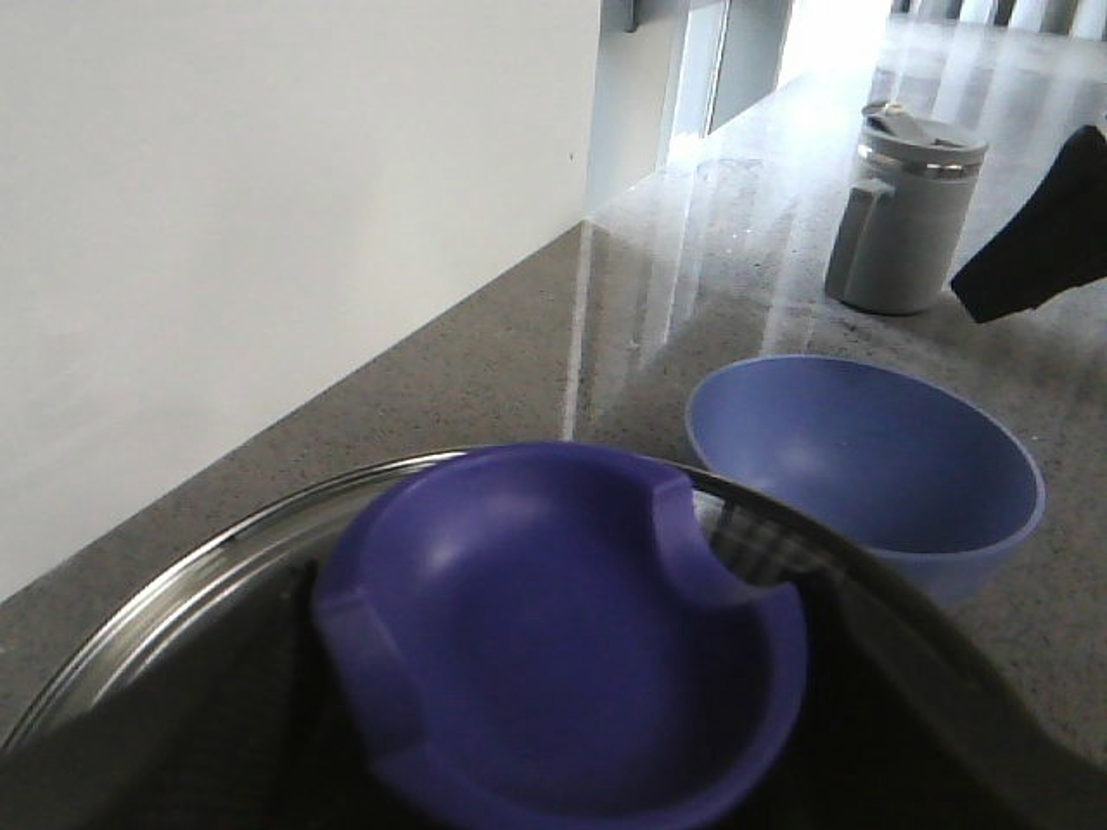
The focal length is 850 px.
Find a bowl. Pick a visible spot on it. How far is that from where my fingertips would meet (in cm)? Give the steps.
Where the fingertips would meet: pixel (551, 623), depth: about 11.6 cm
Bowl: pixel (550, 657), depth: about 10.9 cm
Ahead = object depth - fingertip depth = 10.9 - 11.6 = -0.7 cm
Right of the fingertips: about 0.0 cm
Down from the fingertips: about 0.2 cm
Straight-line distance = sqrt(ahead^2 + right^2 + down^2) = sqrt((-0.7)^2 + 0.0^2 + 0.2^2) = 0.7 cm
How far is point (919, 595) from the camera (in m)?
0.17
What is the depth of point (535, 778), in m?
0.09
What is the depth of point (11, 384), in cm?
32.2
